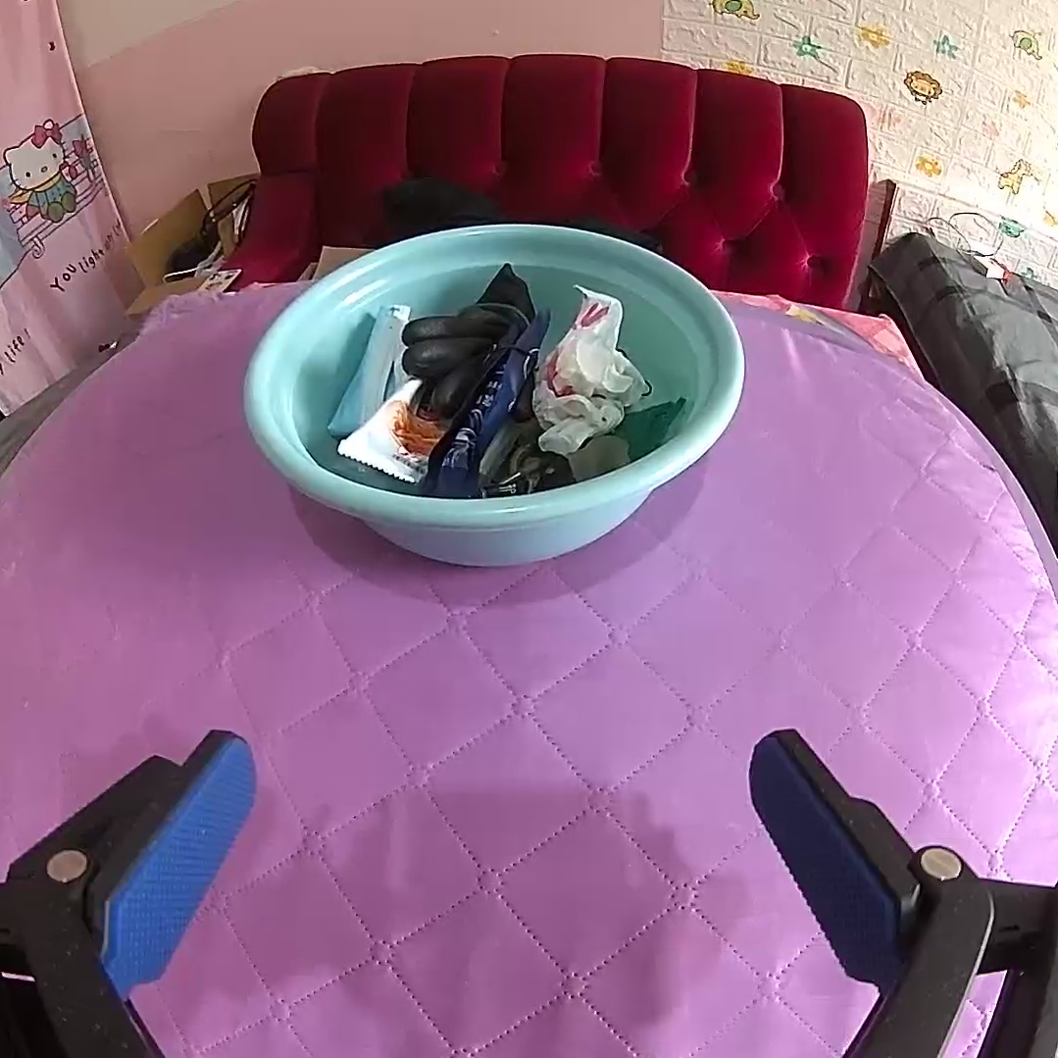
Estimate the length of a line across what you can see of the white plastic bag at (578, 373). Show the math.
True size ≈ 5.8 cm
Opposite edges: (545, 358), (637, 401)
Size in the image = √((637 - 545)² + (401 - 358)²) = 102 px
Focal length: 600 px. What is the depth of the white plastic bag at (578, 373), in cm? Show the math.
Distance = focal length × true size / size in the image = 600 × 5.8 / 102 = 34.1 cm
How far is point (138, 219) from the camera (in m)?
1.26
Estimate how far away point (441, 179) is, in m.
0.99
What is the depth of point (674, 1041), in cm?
18.7
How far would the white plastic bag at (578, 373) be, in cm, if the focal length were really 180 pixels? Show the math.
Distance = focal length × true size / size in the image = 180 × 5.8 / 102 = 10.2 cm
